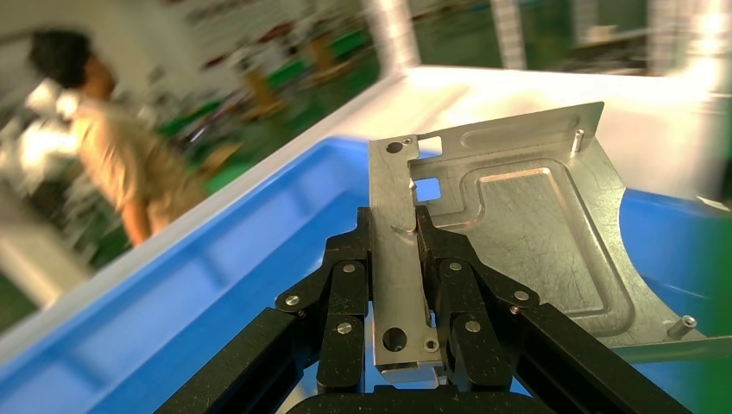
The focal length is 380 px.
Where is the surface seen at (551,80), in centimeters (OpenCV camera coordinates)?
(25.3, -18.1, 51.4)

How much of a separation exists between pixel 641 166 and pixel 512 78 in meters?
0.241

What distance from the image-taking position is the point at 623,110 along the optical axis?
0.437 m

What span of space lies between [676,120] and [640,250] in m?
0.251

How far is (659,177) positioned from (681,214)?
0.484 ft

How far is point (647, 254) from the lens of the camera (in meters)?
0.243

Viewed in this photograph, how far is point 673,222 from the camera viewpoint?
0.233 metres

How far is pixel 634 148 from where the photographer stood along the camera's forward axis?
0.390 m

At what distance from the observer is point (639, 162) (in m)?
0.372

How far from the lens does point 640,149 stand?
38.6 centimetres

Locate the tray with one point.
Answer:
[216, 285]

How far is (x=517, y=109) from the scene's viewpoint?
1.636 ft

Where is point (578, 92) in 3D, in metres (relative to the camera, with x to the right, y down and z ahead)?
(0.273, -0.154, 0.481)

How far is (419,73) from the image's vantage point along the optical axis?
636mm

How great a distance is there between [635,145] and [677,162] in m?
0.044
